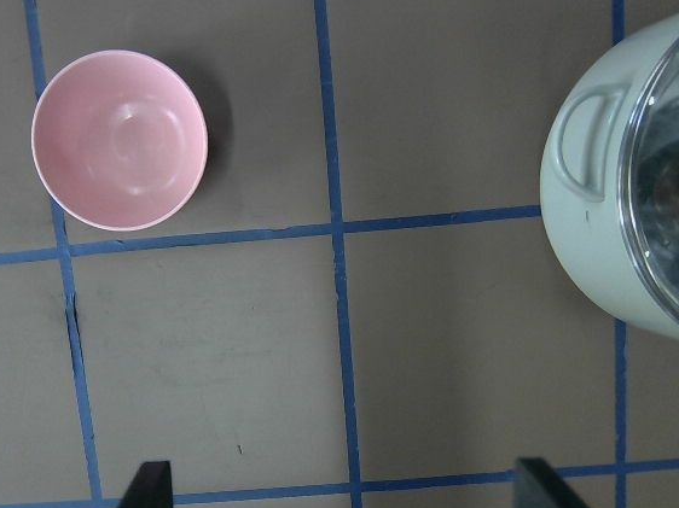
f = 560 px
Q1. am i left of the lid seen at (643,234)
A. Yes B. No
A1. A.

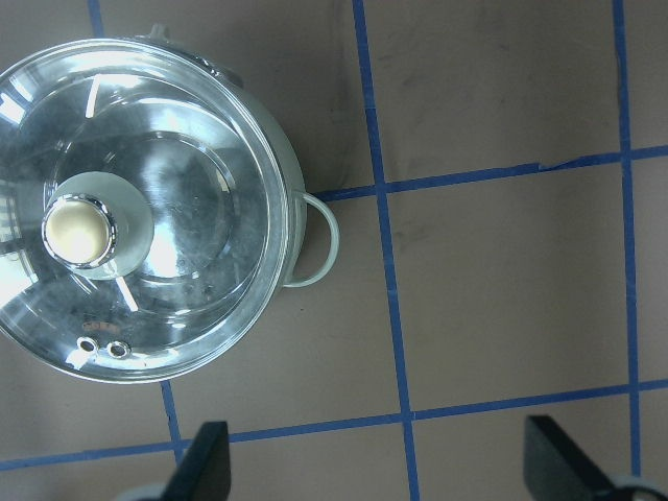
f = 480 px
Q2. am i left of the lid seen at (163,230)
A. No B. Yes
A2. A.

